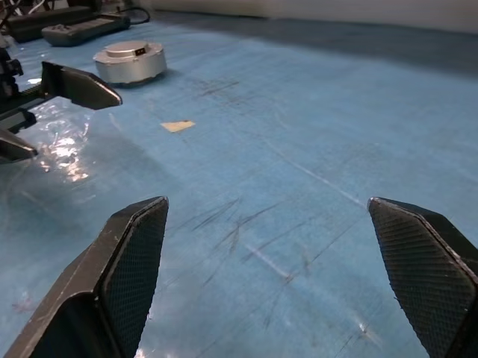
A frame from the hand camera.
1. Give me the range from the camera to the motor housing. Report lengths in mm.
358 mm
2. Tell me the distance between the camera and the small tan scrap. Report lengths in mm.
278 mm
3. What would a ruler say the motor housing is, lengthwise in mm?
88 mm
